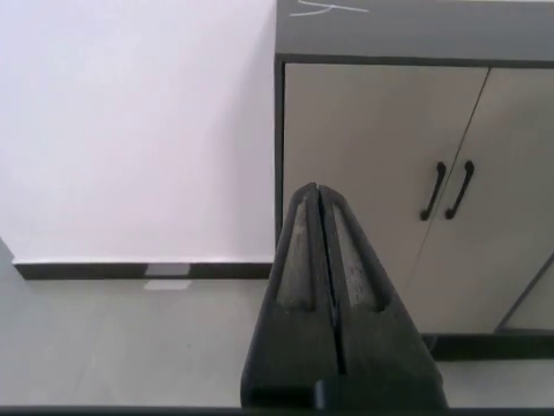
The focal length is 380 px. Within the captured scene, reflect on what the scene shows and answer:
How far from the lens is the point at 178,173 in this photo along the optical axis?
74.1 cm

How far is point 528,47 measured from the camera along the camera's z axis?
14.12 inches

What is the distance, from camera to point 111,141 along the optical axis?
27.18 inches

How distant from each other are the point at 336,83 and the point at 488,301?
0.506 meters

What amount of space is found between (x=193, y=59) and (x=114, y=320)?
0.653m

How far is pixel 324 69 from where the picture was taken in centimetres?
33.8

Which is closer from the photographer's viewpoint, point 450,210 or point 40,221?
point 450,210

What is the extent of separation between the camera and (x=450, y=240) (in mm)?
512

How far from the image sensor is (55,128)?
0.671 meters

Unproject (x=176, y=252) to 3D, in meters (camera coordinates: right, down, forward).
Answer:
(-0.242, 0.108, 0.911)

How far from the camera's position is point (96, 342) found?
2.867 feet

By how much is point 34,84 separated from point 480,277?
2.558 ft

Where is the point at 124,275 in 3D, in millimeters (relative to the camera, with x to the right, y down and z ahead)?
(-389, 173, 965)

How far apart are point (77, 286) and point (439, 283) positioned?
87.3 centimetres

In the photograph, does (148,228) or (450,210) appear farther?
(148,228)

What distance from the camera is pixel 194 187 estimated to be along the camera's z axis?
0.763 m

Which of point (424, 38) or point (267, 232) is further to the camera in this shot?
point (267, 232)
